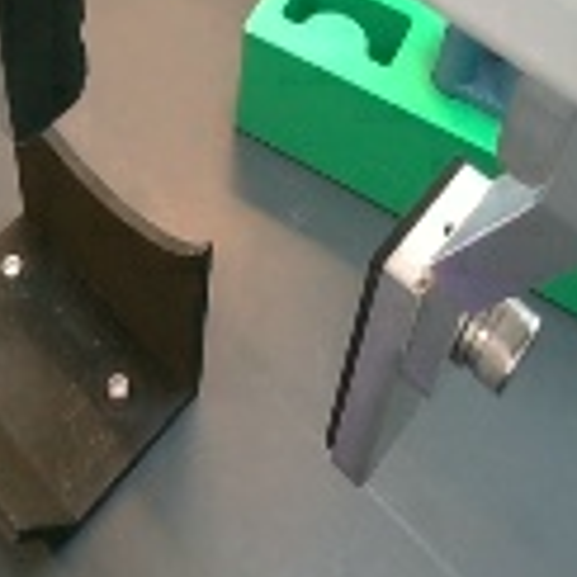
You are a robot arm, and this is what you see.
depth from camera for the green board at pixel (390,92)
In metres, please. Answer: About 0.387 m from the camera.
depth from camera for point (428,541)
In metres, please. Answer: About 0.322 m from the camera.
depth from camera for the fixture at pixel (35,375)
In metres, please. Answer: About 0.322 m from the camera.
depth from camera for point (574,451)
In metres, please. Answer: About 0.358 m from the camera.
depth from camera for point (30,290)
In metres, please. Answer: About 0.345 m from the camera.
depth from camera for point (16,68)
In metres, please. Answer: About 0.151 m from the camera.
